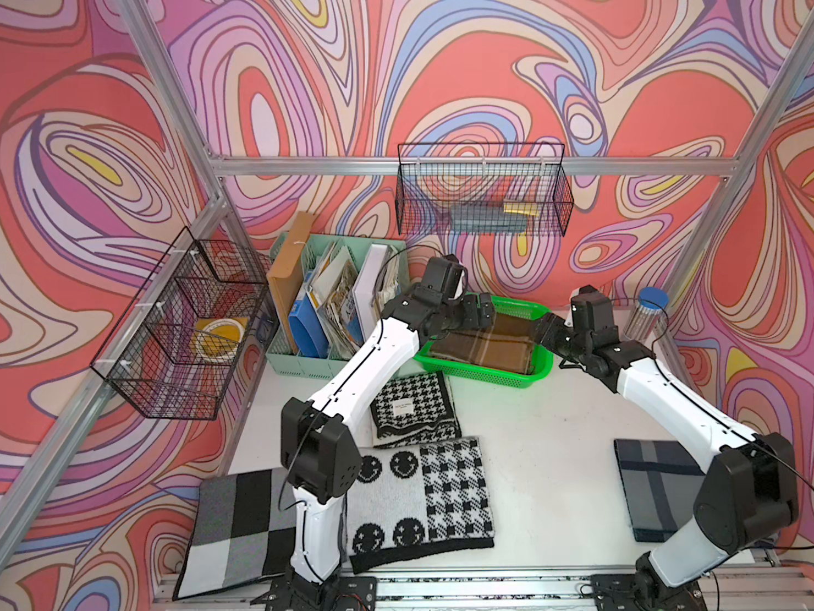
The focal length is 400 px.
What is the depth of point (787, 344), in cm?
79.2
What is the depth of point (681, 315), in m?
1.17
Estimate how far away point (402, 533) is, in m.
0.78
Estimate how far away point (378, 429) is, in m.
0.91
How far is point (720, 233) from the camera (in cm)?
99.8
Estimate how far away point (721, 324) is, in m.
0.99
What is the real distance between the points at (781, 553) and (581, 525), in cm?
41.5
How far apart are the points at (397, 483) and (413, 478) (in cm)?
3.3
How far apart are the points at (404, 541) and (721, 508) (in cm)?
54.2
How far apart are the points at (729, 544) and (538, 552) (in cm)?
42.5
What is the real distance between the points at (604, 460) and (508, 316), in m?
0.45
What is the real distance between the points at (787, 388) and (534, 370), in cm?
52.0
